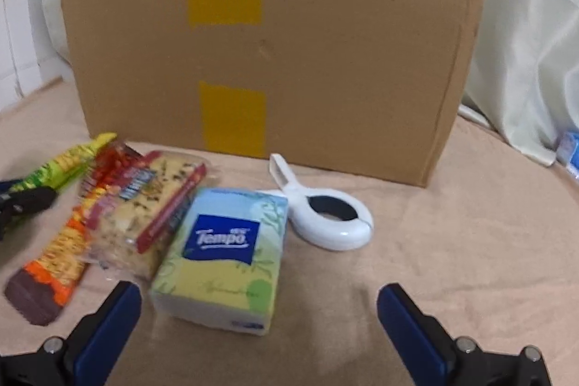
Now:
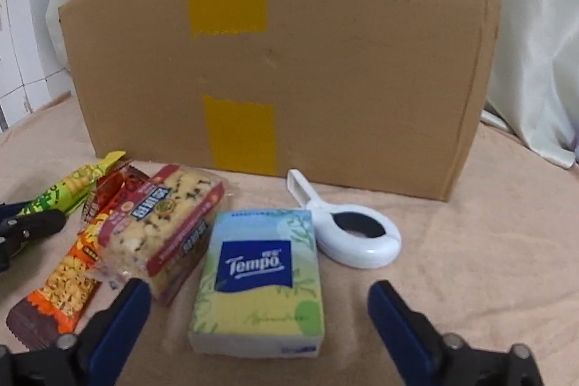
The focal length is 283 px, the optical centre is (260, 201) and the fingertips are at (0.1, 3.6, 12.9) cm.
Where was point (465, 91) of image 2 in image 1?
[444, 84]
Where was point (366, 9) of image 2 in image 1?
[354, 7]
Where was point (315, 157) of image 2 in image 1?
[301, 142]
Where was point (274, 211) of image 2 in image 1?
[252, 193]
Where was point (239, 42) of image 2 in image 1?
[235, 32]
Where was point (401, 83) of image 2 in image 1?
[383, 75]
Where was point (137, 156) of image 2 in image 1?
[131, 137]
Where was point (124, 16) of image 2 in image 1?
[125, 4]
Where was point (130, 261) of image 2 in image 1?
[121, 242]
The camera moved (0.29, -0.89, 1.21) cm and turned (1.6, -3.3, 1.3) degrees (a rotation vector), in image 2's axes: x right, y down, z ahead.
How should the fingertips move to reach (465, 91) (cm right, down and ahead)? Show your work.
Match in image 1: (444, 84)
Lens distortion: too large to triangulate
Depth ≈ 12.4 cm
Right of the camera ≈ 12.1 cm
Down from the camera ≈ -6.5 cm
From the fingertips = (right, down, depth) - fingertips = (12.1, -6.5, 12.4) - (0.1, 3.6, 12.9) = (12.0, -10.1, -0.5) cm
Between the fingers? no
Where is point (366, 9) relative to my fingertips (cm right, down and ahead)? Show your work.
Match in image 1: (354, 7)
Lens distortion: too large to triangulate
Depth ≈ 11.6 cm
Right of the camera ≈ 5.6 cm
Down from the camera ≈ -10.1 cm
From the fingertips = (right, down, depth) - fingertips = (5.6, -10.1, 11.6) - (0.1, 3.6, 12.9) = (5.5, -13.7, -1.3) cm
Between the fingers? no
